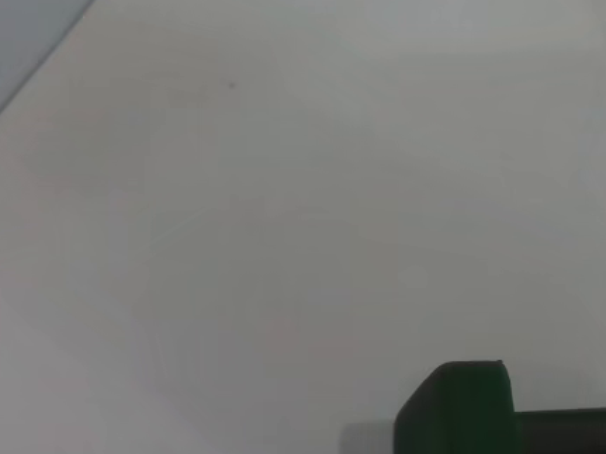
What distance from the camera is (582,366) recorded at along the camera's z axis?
0.882ft

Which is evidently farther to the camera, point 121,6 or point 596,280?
point 121,6

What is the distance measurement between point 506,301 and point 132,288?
0.129 meters

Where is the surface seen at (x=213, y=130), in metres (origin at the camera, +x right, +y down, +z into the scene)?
(-0.034, -0.036, 0.323)

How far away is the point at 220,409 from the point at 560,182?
0.139 meters

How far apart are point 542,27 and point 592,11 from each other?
0.063 feet

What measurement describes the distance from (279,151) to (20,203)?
0.325 ft

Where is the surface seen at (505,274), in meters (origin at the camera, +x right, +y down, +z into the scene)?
(0.067, 0.016, 0.285)

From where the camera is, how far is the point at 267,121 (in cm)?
32.1

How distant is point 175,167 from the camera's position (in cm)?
31.9

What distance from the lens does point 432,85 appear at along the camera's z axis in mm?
318

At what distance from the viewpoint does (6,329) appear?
0.303m

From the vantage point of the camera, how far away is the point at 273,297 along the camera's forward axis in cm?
29.3

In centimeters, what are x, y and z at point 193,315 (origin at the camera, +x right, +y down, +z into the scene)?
(-3.8, 3.1, 29.4)

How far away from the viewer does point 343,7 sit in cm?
33.6

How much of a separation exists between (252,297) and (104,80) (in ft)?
0.363

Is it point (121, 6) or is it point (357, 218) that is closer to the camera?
point (357, 218)

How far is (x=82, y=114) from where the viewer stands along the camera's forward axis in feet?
1.096

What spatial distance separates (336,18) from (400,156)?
2.53 inches

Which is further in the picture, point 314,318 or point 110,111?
point 110,111

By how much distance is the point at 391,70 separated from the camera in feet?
1.060
